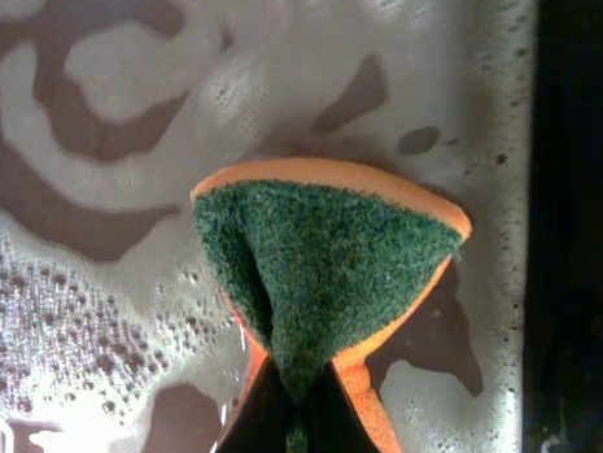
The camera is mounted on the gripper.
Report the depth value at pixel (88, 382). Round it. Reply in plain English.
It's about 12 centimetres away.
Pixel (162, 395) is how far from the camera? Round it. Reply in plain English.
12 centimetres, roughly.
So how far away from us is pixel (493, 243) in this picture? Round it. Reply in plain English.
The camera is 11 centimetres from pixel (493, 243).
